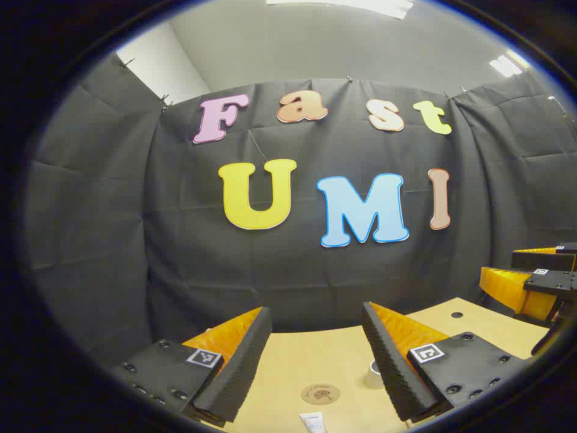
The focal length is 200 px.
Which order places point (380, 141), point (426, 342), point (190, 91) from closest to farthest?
point (426, 342), point (380, 141), point (190, 91)

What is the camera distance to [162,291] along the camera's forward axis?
0.82 m

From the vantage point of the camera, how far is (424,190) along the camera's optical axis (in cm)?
77.9

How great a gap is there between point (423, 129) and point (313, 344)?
1.33m

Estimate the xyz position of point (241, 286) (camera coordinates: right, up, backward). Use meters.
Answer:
(-0.223, -0.361, -0.819)

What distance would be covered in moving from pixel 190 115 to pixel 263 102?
0.50 meters

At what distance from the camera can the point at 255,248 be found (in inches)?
33.14

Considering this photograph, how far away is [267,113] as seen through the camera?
921mm

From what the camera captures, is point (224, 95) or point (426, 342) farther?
point (224, 95)

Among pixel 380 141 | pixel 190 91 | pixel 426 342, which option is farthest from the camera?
pixel 190 91

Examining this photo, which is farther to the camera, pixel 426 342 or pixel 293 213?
pixel 293 213

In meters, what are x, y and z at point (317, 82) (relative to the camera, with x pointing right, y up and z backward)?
(0.141, 0.940, -0.913)

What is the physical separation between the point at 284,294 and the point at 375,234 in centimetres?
51.7

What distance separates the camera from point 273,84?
0.95m

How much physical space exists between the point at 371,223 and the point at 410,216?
0.691 ft

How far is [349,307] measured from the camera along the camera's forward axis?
77.8cm

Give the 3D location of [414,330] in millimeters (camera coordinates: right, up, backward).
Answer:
(72, -79, -77)

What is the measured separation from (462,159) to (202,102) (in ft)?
5.63

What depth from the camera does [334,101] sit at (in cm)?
88.0

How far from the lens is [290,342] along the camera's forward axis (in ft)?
1.90

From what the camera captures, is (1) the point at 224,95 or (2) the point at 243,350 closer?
(2) the point at 243,350

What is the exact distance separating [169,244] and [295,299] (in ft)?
2.32

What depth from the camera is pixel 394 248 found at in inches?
30.63
